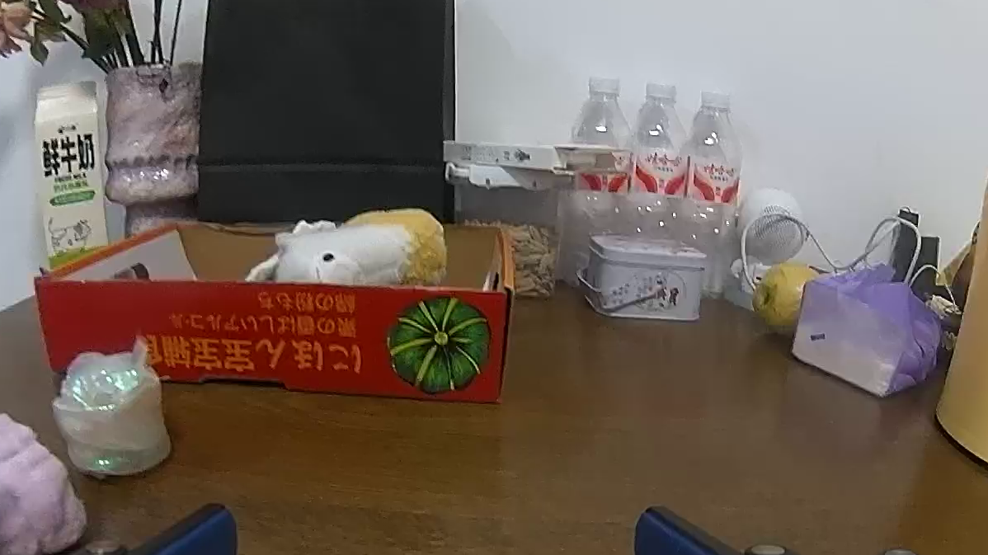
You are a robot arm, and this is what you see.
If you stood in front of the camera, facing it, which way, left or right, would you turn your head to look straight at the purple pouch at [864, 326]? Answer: Left.
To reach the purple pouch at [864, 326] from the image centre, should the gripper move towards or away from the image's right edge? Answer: Towards.
